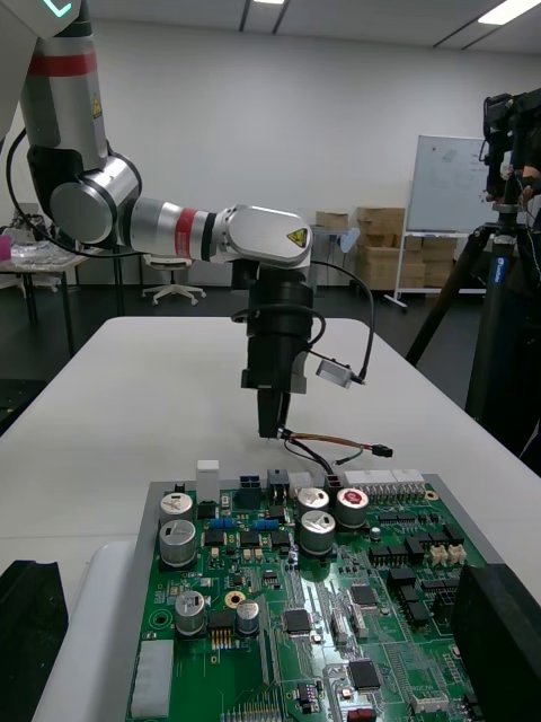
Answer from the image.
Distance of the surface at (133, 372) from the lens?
Around 85.1 cm.
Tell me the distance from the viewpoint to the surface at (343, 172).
505.3 cm, roughly.
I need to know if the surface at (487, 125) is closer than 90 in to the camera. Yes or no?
yes
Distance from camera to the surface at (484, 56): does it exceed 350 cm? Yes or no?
yes
